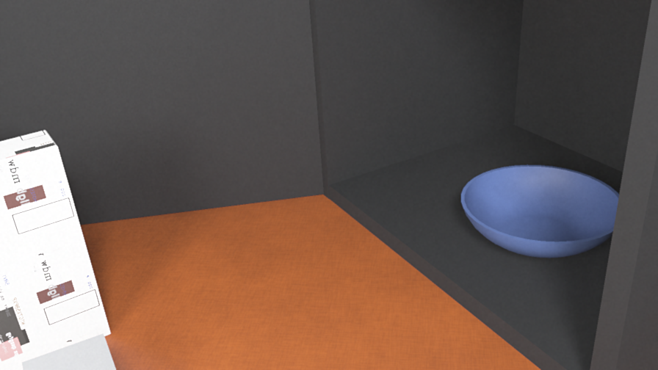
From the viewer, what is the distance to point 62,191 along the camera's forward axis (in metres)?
0.449

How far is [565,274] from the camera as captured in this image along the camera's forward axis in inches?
20.30

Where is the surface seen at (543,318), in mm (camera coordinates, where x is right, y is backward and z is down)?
(153, -471, 96)

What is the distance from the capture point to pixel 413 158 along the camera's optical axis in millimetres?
712

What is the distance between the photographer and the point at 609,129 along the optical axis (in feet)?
2.147

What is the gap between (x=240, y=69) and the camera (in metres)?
0.609

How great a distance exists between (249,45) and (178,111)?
9.2cm

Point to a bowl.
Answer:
(541, 209)

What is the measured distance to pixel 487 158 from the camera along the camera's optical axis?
70.1 cm

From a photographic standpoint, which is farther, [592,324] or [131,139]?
[131,139]

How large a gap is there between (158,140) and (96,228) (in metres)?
0.113

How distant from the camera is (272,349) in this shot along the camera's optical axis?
485mm

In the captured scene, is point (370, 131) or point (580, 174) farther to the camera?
point (370, 131)

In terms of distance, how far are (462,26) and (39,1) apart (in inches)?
15.79

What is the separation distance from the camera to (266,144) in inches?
25.50

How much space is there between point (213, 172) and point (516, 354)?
0.338m

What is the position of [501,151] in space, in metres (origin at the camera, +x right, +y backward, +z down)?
(0.187, -0.713, -0.036)

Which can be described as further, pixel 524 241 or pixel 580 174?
pixel 580 174
